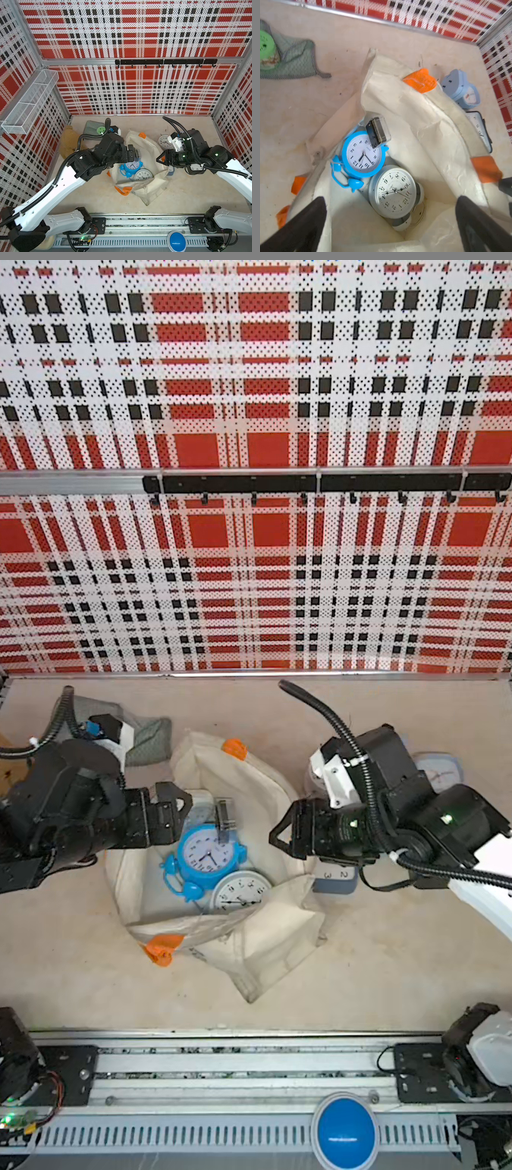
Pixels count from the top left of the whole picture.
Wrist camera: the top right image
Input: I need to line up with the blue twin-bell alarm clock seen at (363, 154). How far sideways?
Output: 6.6 cm to the left, roughly.
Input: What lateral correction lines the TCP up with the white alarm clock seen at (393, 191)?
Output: 0.8 cm to the right or so.
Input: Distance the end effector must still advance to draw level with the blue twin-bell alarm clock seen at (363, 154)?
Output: The blue twin-bell alarm clock seen at (363, 154) is 21.5 cm ahead.
